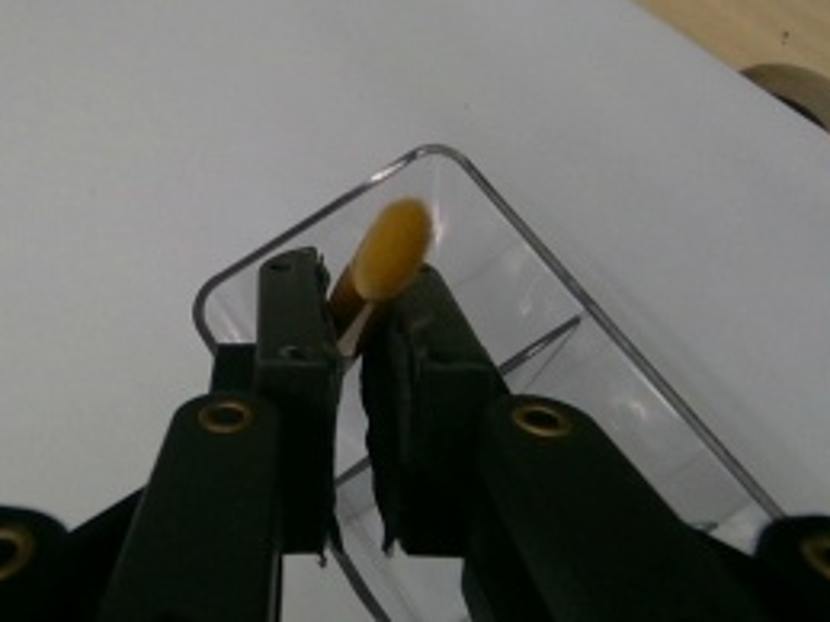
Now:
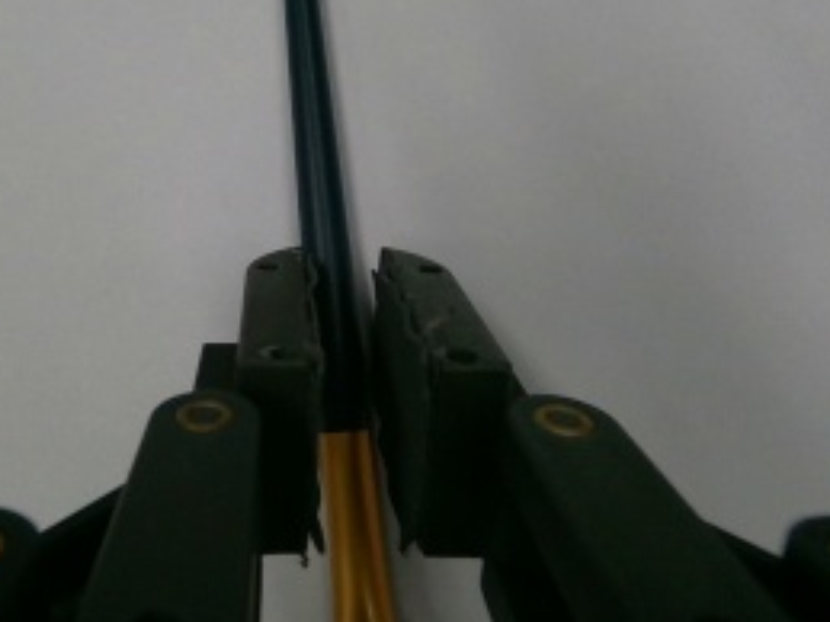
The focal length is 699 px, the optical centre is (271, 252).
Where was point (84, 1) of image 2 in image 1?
out of view
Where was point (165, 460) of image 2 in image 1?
on the gripper
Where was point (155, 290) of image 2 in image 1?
out of view
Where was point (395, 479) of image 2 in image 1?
on the gripper
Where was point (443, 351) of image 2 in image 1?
on the gripper
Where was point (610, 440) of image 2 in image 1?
on the gripper
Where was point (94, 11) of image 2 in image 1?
out of view
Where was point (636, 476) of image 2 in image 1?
on the gripper
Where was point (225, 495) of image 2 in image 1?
on the gripper
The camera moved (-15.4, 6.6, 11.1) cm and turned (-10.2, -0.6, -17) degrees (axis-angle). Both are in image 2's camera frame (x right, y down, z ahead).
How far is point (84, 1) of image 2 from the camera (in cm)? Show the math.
Match in image 1: out of view, so can't triangulate
Depth by eye ≈ 13.4 cm
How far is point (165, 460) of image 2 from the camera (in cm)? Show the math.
Match in image 1: it moves with the camera, so can't triangulate
Depth by eye ≈ 5.9 cm
